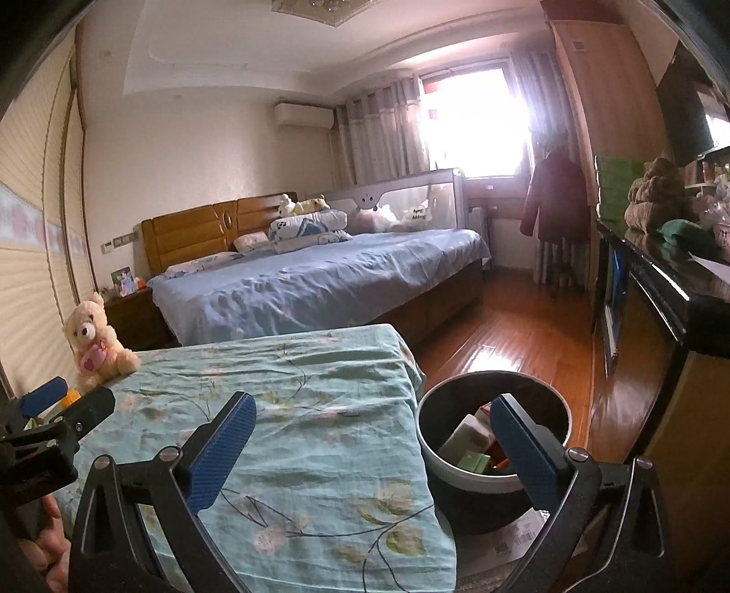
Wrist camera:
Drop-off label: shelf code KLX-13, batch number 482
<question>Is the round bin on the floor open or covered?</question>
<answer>The bin is open at the top, with some items visible inside.</answer>
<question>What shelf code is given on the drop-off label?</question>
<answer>The shelf code is KLX-13.</answer>
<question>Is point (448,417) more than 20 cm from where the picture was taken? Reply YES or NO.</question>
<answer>YES</answer>
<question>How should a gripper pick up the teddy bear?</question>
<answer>Gently, around its soft body.</answer>
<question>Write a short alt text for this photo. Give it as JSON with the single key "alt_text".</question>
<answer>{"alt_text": "A bedroom with a large bed under a bright window, a teddy bear on a floral cloth, and a round bin on the wooden floor."}</answer>
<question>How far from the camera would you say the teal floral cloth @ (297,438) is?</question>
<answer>29.0 cm</answer>
